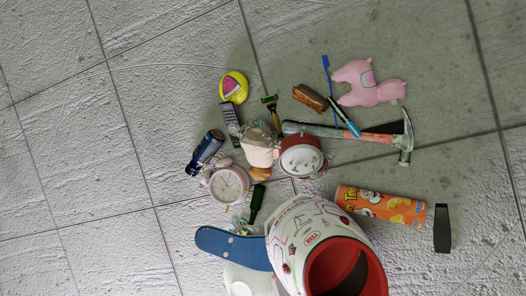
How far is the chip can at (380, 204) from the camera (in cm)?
92.4
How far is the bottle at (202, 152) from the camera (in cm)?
110.0
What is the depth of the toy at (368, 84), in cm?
88.1
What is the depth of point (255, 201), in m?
1.062
